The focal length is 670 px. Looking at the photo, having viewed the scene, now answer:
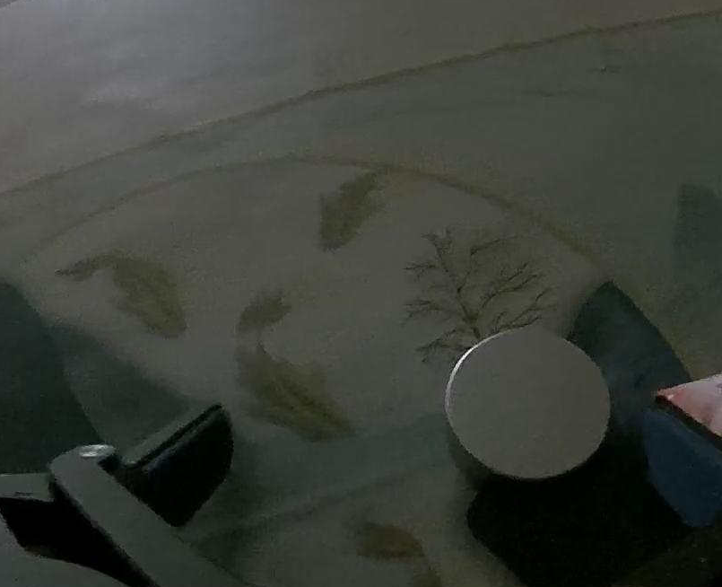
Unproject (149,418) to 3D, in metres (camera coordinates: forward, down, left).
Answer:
(0.170, 0.033, 0.056)

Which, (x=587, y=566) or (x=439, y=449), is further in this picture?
(x=439, y=449)

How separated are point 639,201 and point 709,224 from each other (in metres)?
0.03

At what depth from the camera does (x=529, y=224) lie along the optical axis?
197 millimetres

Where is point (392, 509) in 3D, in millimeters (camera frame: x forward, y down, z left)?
(152, 51, -7)

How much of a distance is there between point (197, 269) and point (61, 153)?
0.09m

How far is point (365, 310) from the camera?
0.18m

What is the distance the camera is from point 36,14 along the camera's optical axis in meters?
0.30

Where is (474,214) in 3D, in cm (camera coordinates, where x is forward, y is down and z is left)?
(20.1, -2.4, -3.4)

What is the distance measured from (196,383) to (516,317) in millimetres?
88

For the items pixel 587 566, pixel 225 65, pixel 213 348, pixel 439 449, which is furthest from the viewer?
pixel 225 65

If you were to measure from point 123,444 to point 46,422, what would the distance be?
0.086ft

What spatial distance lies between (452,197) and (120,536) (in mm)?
153

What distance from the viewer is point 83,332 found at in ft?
0.61

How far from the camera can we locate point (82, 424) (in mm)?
170

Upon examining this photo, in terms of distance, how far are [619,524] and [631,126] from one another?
5.59 inches

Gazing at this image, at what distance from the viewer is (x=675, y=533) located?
0.14 m

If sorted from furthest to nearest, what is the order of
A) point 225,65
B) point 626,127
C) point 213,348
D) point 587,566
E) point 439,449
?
point 225,65, point 626,127, point 213,348, point 439,449, point 587,566

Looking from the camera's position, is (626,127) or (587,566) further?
(626,127)

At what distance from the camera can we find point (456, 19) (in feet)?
0.86

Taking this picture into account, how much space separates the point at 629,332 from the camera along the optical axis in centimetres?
17.3

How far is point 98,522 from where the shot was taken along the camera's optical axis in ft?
0.26

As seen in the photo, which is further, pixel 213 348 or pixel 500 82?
pixel 500 82
